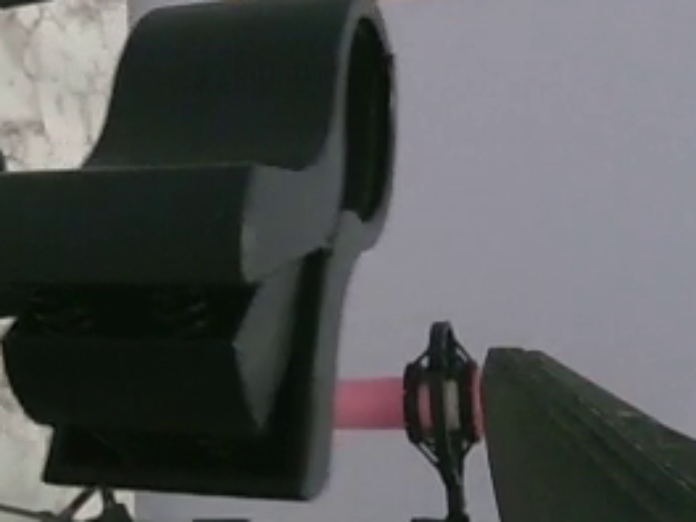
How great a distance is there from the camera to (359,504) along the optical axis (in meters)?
0.91

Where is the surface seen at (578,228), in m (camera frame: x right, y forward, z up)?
(0.193, 0.900, 0.028)

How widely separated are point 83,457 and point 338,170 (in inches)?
2.23

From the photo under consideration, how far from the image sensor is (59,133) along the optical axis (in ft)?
2.60

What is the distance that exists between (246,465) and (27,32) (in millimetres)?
682

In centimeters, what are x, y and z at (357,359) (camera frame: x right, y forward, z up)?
(0.6, 91.9, -8.7)

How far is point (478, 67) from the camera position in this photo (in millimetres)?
929

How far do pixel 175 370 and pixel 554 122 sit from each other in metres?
0.82

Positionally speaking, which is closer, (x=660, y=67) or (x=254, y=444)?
(x=254, y=444)

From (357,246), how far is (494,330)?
746 mm

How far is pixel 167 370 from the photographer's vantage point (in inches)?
4.96

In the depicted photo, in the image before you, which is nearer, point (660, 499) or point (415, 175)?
point (660, 499)

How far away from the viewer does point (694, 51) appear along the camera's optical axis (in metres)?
0.90

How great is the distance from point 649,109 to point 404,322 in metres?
0.28

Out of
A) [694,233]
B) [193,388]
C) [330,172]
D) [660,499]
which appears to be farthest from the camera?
[694,233]

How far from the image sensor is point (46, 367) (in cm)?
13.0

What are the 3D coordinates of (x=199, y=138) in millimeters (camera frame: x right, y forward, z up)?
(-23, 157, 19)

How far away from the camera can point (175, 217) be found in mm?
118

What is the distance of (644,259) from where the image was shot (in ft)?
2.92

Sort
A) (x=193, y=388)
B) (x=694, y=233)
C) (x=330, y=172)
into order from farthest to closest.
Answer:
(x=694, y=233)
(x=330, y=172)
(x=193, y=388)

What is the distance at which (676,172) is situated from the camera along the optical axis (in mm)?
891

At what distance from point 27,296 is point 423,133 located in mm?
819

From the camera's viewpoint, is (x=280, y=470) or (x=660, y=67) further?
(x=660, y=67)
